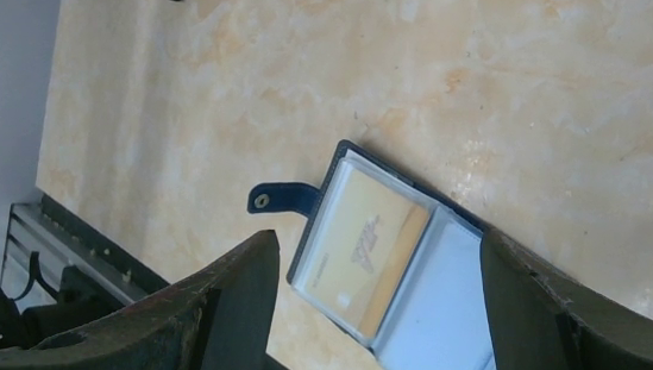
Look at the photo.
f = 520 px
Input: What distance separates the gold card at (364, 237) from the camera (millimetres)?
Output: 295 mm.
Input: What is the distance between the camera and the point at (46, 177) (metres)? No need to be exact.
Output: 0.68 m.
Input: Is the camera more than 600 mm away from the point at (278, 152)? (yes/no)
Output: No.
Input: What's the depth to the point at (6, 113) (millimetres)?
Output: 719 mm.
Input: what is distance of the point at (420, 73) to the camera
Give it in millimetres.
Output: 288 mm.
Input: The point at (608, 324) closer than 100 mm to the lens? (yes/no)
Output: Yes.
